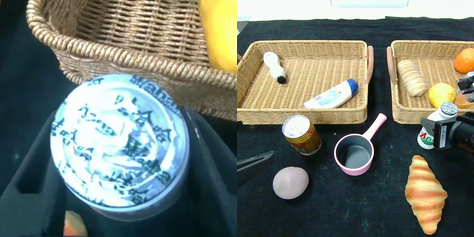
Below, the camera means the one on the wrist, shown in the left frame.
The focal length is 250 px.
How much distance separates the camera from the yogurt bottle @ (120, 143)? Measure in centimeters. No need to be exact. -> Approximately 9 centimeters
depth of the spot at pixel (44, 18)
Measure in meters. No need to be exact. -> Approximately 0.15 meters
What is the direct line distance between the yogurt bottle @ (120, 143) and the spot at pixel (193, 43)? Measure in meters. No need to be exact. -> Approximately 0.15 meters
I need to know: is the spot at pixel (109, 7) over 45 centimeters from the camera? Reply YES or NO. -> NO
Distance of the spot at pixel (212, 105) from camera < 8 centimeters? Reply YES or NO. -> NO
